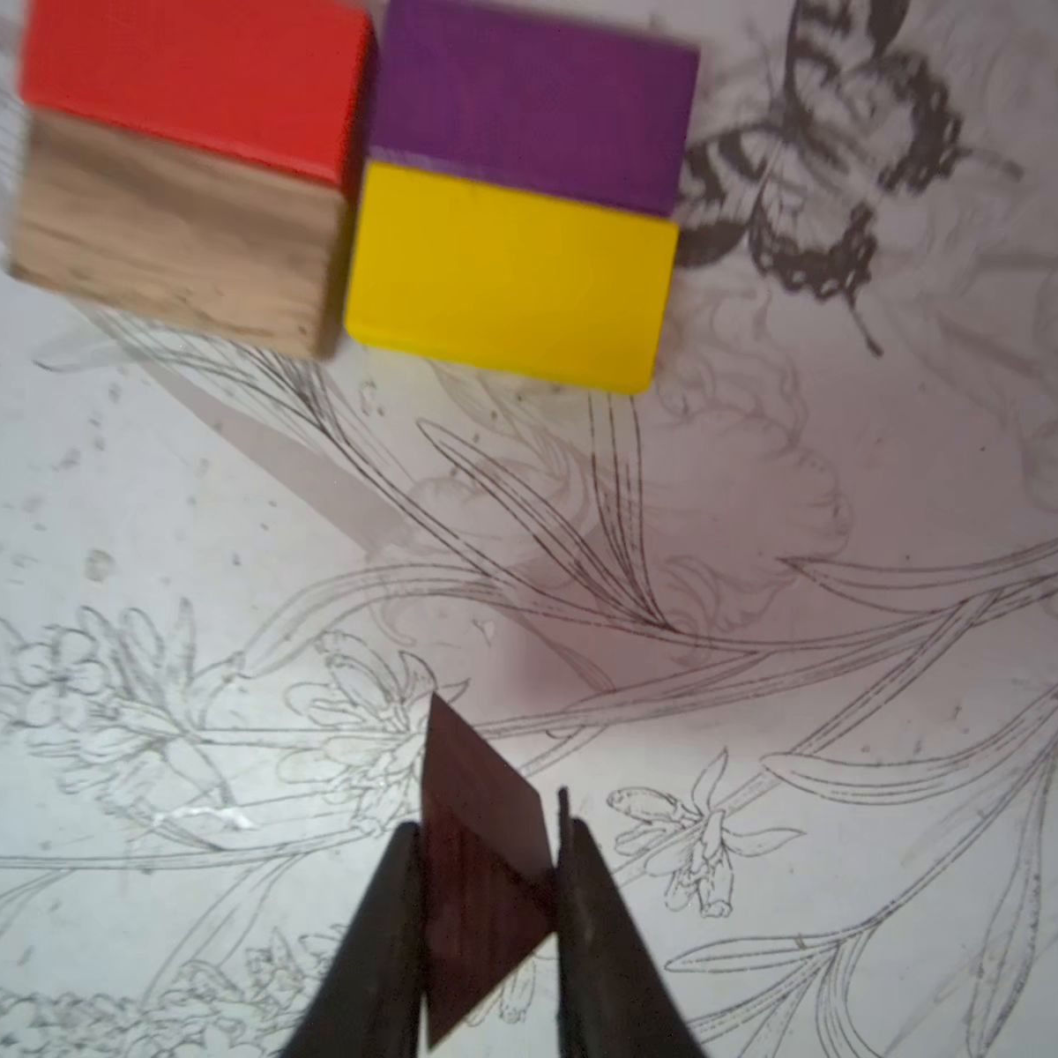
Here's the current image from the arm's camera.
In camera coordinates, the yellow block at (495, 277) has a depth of 4 in.
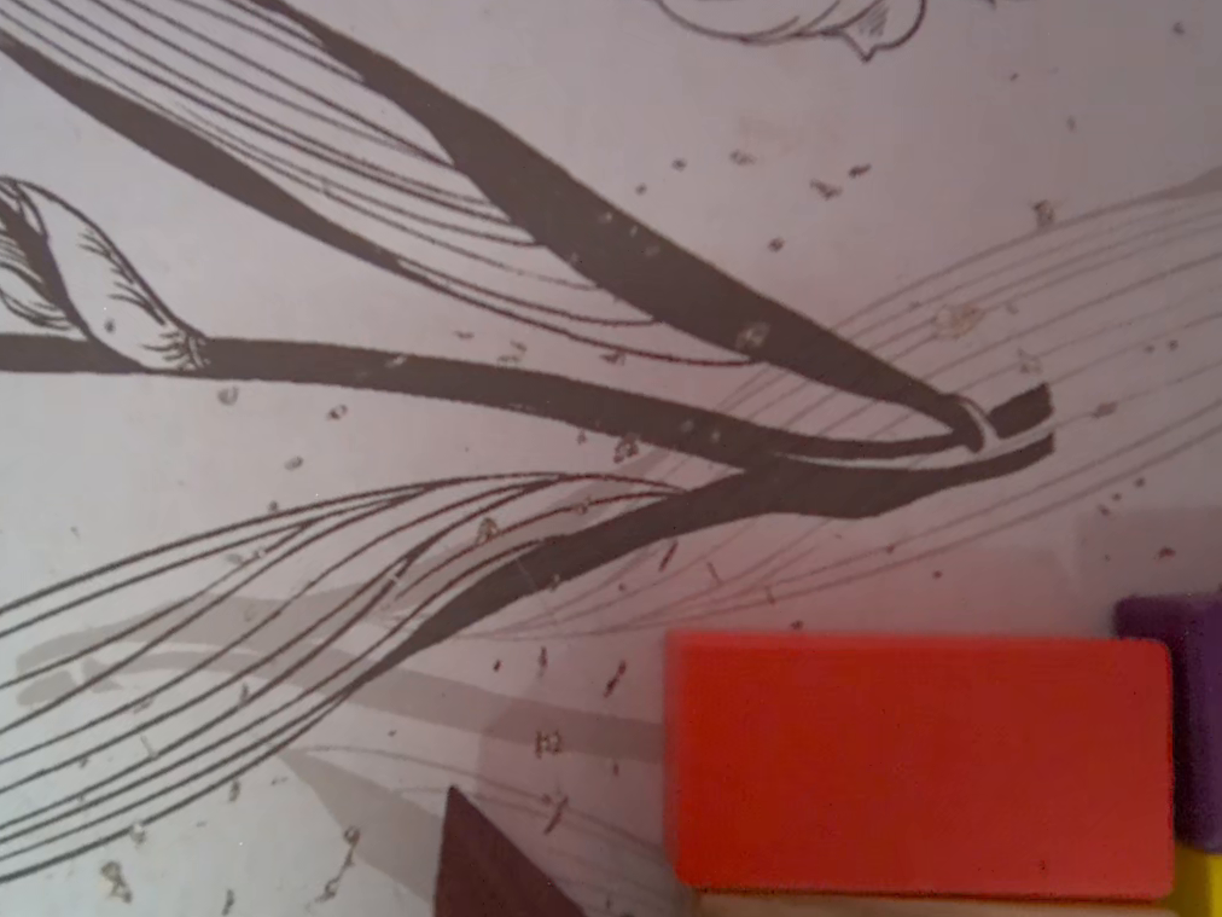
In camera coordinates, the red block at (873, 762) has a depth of 4 in.
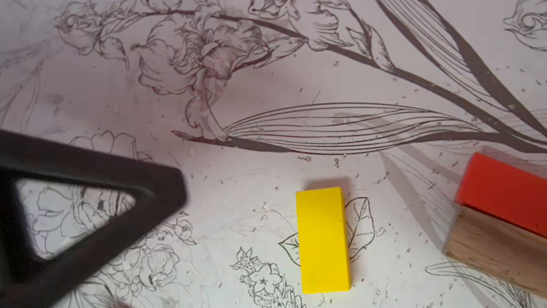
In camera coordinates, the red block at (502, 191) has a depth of 8 in.
